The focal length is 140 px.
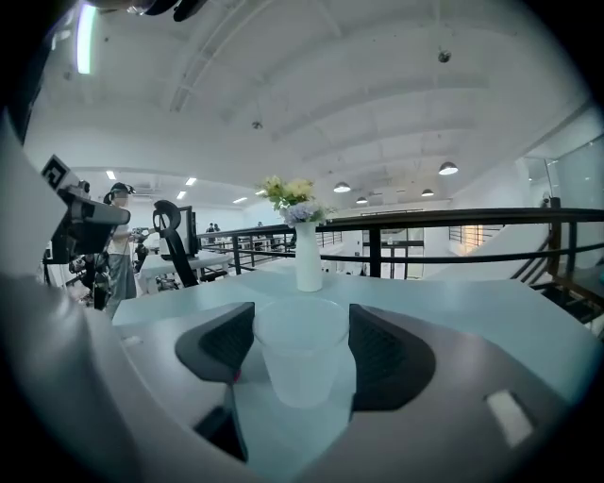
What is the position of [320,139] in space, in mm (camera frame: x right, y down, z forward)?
(534, -2881, 3801)

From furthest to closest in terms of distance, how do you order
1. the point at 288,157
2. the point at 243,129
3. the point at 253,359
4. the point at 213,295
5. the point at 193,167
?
the point at 288,157
the point at 243,129
the point at 193,167
the point at 213,295
the point at 253,359

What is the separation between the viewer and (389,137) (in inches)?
128.49

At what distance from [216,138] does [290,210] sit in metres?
3.573

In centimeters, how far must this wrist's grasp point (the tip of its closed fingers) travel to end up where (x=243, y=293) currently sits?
45.1

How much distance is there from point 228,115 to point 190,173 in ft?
4.849

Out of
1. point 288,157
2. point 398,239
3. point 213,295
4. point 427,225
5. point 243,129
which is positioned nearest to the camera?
point 213,295

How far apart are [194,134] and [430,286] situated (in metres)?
3.895

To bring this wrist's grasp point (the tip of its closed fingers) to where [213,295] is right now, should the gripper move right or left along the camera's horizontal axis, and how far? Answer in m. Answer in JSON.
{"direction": "left", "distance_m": 0.313}

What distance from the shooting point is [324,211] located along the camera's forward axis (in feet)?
1.443

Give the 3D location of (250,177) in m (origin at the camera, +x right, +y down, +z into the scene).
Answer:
(-1.481, -1.631, 3.774)

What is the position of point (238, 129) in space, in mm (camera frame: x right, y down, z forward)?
(-1580, -2591, 2864)

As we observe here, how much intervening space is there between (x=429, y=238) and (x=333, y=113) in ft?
21.967

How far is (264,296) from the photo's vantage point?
45.1 centimetres

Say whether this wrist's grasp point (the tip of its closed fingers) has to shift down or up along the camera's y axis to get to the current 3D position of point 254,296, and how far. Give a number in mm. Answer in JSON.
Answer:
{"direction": "down", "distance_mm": 158}

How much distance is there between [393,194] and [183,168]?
7225 millimetres

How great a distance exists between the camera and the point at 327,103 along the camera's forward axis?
7.991ft

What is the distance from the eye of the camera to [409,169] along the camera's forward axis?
4347 mm

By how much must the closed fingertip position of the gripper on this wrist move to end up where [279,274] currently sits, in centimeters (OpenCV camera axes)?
(-10.8, 14.9, 59.2)

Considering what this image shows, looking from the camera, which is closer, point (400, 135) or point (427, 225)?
point (427, 225)

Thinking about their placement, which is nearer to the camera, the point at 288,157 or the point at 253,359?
the point at 253,359

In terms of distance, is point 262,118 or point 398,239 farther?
point 398,239

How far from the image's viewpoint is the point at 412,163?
4.044 meters

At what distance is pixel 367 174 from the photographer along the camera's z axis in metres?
5.297

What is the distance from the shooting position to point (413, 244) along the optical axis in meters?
5.985

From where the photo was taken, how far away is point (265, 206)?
20.894 ft

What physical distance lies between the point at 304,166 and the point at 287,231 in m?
4.859
